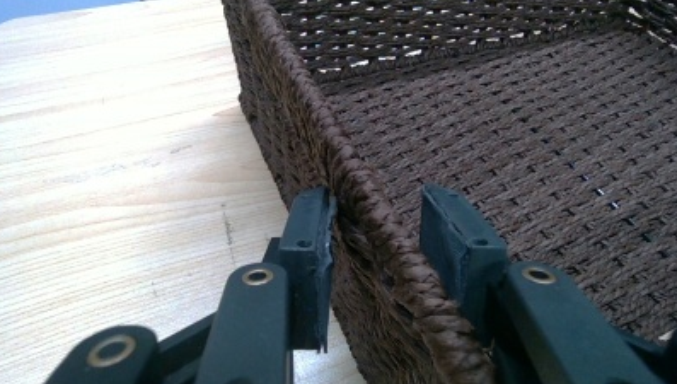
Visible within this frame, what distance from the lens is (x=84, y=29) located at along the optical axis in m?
0.33

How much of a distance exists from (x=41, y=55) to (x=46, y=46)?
12mm

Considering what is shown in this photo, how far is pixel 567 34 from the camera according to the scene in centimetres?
33.5

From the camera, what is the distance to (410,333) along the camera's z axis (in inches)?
3.08

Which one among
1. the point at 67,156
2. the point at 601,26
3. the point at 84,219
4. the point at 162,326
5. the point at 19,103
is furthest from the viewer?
the point at 601,26

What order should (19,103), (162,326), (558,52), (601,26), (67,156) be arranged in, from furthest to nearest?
(601,26) → (558,52) → (19,103) → (67,156) → (162,326)

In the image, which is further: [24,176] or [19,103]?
[19,103]

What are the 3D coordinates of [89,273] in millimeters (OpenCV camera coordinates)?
(-134, 44, 197)

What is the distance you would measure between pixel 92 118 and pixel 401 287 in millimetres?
279

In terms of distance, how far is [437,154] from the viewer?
241 millimetres

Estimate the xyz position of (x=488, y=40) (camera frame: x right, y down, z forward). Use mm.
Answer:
(126, -127, 310)

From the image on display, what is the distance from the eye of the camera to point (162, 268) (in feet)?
0.66

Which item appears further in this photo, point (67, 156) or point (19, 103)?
point (19, 103)

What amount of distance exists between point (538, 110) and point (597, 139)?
0.144ft

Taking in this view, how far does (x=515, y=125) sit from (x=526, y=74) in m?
0.06

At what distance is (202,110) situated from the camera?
0.901 ft

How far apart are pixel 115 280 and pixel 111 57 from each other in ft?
0.68

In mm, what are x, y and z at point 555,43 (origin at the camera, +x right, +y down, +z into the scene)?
(190, -130, 325)

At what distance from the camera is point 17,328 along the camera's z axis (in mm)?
179

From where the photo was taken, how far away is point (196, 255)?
206mm

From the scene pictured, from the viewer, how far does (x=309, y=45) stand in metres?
0.25

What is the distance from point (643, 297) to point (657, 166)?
10.4 centimetres

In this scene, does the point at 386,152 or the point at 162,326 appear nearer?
the point at 162,326
